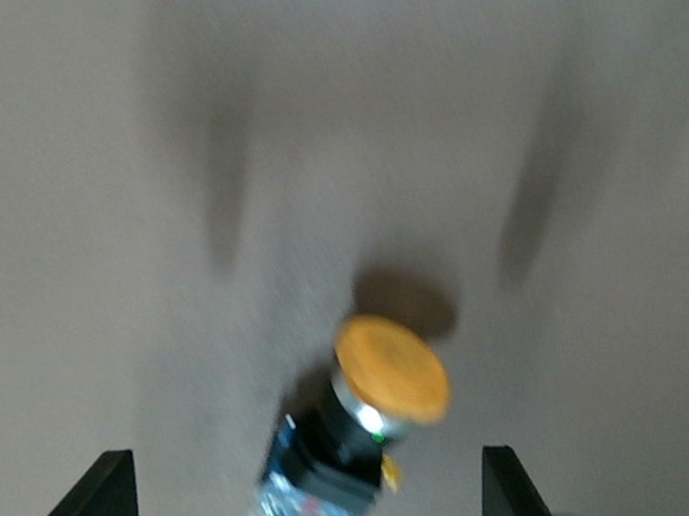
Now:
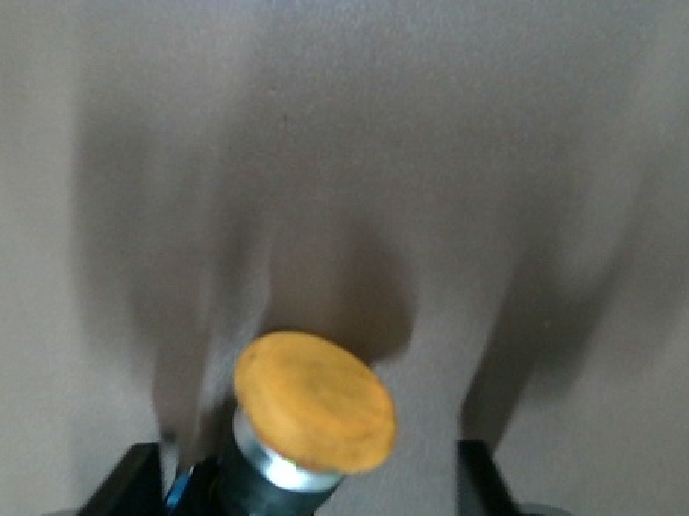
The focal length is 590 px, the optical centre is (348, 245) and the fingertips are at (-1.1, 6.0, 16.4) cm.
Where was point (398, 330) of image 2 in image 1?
[445, 315]
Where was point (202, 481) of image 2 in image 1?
[302, 425]
